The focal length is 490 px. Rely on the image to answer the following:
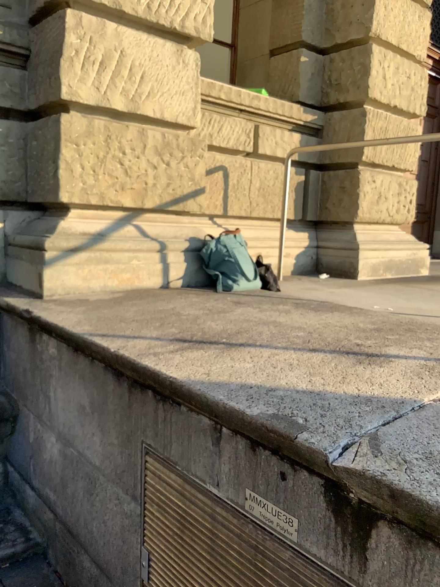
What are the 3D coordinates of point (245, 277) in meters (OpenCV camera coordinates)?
(0.15, -0.06, 2.90)

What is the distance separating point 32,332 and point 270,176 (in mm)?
2442

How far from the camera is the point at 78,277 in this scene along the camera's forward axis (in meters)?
2.48

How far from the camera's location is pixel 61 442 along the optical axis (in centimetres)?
231

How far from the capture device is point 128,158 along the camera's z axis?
9.00ft

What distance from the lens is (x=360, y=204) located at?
14.1 feet

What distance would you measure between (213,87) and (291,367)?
110 inches

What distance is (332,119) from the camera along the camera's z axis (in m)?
4.38

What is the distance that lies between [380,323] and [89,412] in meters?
1.26

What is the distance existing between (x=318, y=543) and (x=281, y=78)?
4153 mm

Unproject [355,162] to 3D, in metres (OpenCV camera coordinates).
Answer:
(1.19, -1.09, 4.29)

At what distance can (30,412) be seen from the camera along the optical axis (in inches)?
103

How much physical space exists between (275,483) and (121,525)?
0.94 meters

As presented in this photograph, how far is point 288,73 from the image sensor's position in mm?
4383

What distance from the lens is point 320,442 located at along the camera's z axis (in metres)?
0.96

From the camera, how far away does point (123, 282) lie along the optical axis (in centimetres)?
263

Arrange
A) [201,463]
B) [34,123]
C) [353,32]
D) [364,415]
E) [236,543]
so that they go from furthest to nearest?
[353,32] → [34,123] → [201,463] → [236,543] → [364,415]

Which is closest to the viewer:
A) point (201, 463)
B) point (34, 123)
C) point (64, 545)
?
point (201, 463)

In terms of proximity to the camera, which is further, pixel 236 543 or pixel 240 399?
pixel 236 543

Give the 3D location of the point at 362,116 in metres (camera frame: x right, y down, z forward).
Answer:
(1.24, -1.48, 4.26)

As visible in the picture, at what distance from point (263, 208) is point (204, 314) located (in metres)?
2.21

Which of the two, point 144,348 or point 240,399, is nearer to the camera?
point 240,399

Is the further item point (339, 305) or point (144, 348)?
point (339, 305)
